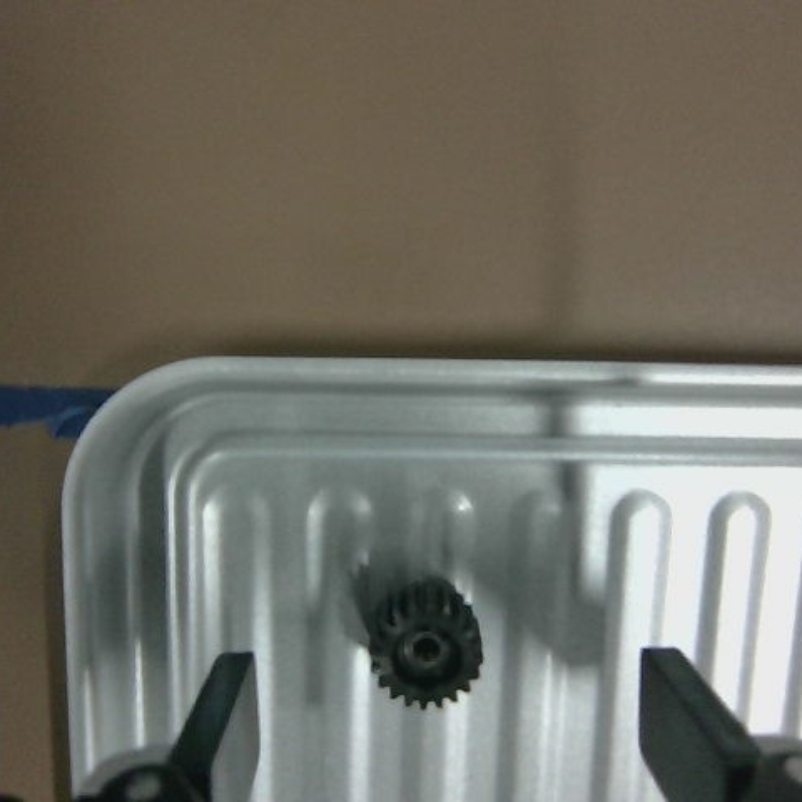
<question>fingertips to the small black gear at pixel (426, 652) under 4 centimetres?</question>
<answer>Yep.</answer>
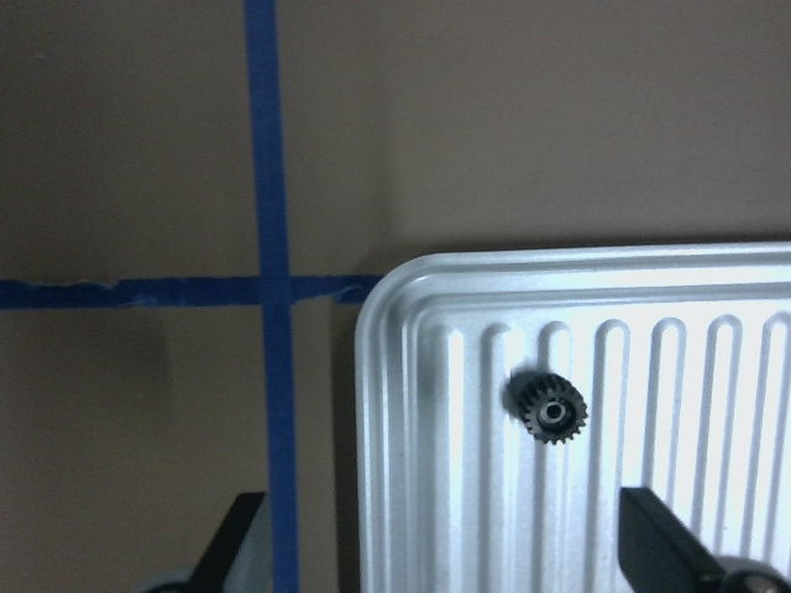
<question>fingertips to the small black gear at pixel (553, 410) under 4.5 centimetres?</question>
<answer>Nope.</answer>
